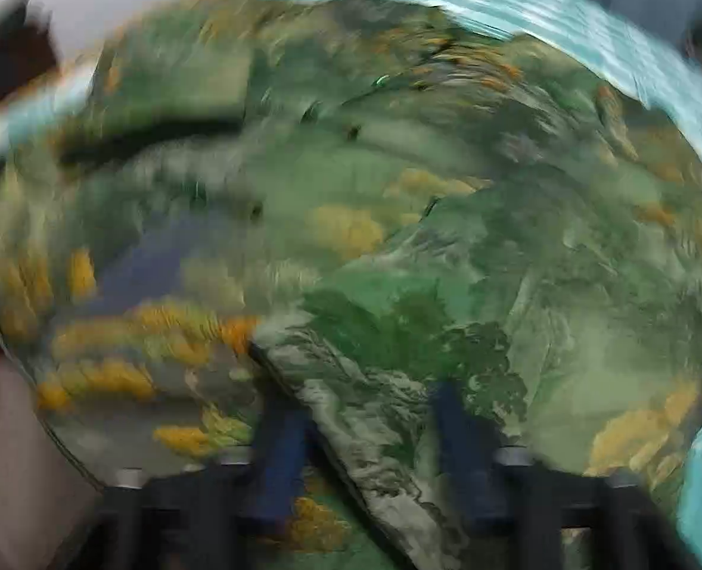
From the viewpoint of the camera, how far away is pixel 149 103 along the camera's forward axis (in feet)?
0.66

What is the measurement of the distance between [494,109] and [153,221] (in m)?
0.24

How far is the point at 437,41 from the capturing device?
0.37 metres

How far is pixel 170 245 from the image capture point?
0.16 m

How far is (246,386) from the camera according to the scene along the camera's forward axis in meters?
0.12

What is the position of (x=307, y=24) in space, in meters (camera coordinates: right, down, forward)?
(-0.062, -0.340, 0.387)

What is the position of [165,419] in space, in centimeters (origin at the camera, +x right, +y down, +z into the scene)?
(-6.7, 4.7, 11.2)

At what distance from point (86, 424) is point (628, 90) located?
0.85 m

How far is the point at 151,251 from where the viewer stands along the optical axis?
6.20 inches

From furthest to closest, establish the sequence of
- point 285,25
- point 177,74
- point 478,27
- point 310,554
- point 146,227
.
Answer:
point 478,27 → point 285,25 → point 177,74 → point 146,227 → point 310,554

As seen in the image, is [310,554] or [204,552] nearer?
[204,552]

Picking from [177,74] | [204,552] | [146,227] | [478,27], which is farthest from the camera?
[478,27]

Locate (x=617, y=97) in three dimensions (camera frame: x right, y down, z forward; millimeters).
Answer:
(304, -220, 298)

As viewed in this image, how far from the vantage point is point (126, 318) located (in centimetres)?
13.1

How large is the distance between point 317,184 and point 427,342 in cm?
11.0

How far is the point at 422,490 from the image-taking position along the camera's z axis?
0.09m

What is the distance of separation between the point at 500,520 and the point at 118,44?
0.44 m

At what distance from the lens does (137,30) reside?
271 millimetres

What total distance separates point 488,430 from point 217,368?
0.303ft

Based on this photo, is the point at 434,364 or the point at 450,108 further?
the point at 450,108

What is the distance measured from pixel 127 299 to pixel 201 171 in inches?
3.54

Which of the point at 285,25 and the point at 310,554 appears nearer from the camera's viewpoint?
the point at 310,554

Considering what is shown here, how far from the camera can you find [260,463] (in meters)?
0.08
